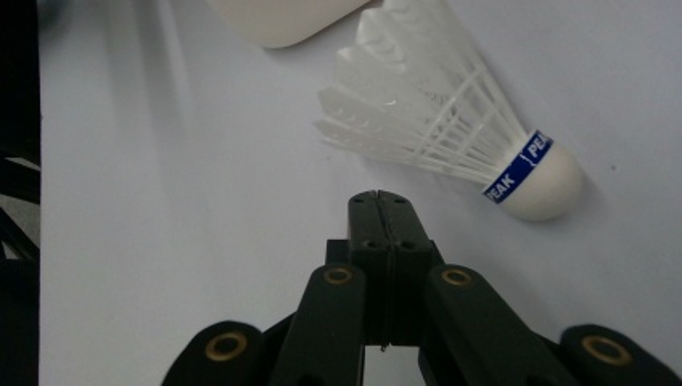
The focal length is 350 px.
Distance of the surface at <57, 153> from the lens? 225 mm
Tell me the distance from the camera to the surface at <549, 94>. 131 mm
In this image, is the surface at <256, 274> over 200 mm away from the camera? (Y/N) N
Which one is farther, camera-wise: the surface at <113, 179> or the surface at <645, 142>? The surface at <113, 179>
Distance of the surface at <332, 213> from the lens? 145 mm
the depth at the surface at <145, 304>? 161 mm
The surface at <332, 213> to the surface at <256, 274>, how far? 41 mm
